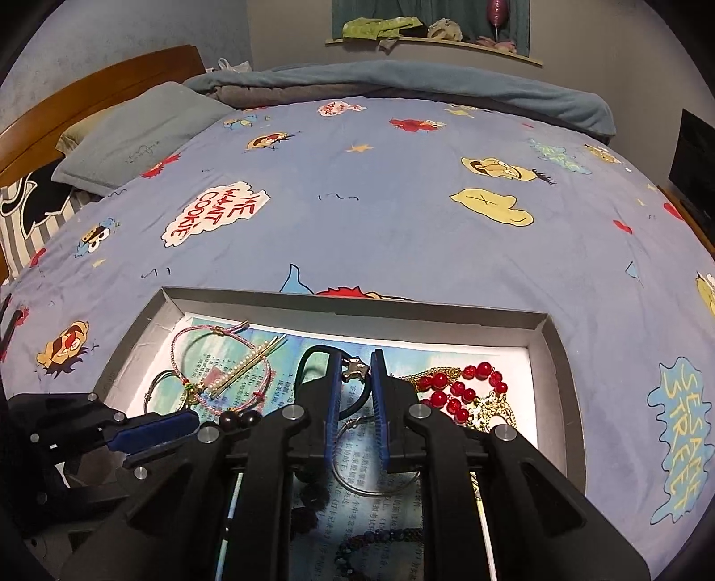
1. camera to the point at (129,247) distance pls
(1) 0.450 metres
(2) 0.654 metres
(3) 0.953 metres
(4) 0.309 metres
(4) 0.309 metres
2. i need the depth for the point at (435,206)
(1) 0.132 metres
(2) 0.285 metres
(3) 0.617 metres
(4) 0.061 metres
(2) 0.285 metres
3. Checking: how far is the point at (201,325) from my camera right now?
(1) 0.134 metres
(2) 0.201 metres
(2) 0.201 metres
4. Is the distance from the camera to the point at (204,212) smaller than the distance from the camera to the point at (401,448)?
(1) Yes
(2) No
(2) No
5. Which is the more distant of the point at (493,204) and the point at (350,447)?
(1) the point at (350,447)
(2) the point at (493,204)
(2) the point at (493,204)
